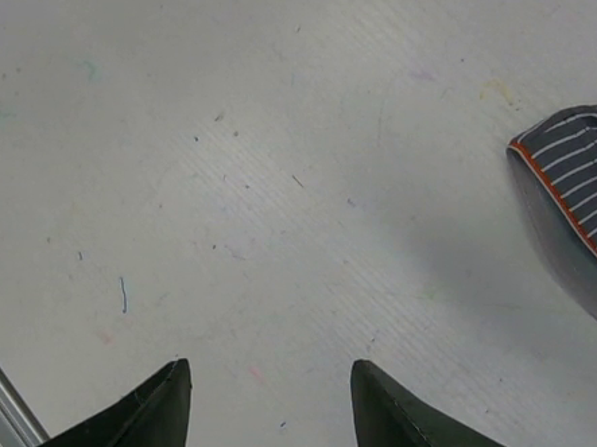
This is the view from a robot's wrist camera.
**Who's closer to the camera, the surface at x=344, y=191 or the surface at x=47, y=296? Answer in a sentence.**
For the surface at x=344, y=191 versus the surface at x=47, y=296, closer to the camera is the surface at x=344, y=191.

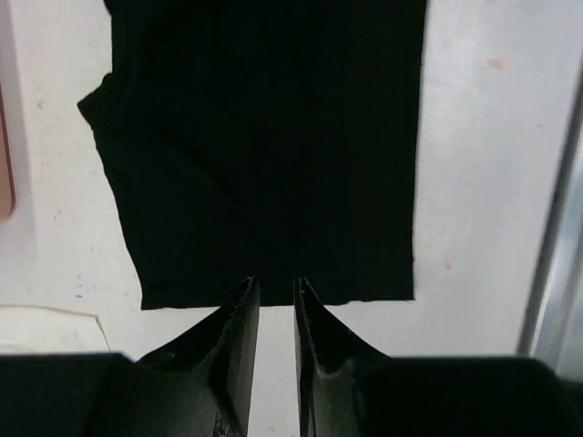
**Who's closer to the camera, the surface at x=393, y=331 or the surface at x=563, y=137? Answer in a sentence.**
For the surface at x=393, y=331 versus the surface at x=563, y=137, closer to the camera is the surface at x=563, y=137.

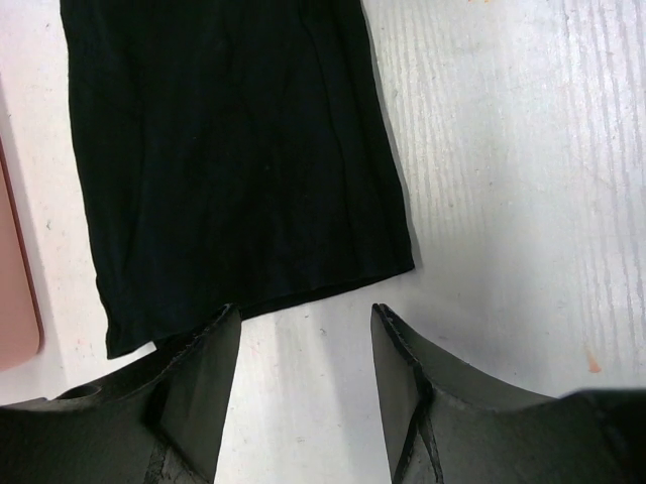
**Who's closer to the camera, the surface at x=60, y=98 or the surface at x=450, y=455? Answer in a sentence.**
For the surface at x=60, y=98 versus the surface at x=450, y=455, closer to the camera is the surface at x=450, y=455.

